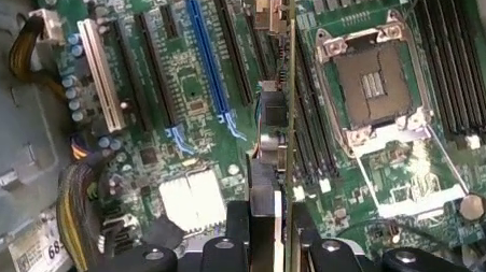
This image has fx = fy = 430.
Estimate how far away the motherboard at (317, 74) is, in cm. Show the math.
Actual span ≈ 31.7 cm
Endpoints: (71, 136), (482, 33)
Apparent span = √((482 − 71)² + (136 − 33)²) = 424 px
Distance from the camera = focal length × actual span / apparent span = 430 × 31.7 / 424 = 32.1 cm
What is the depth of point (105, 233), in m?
0.328
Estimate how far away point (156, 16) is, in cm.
32.5
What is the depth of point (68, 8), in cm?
32.6
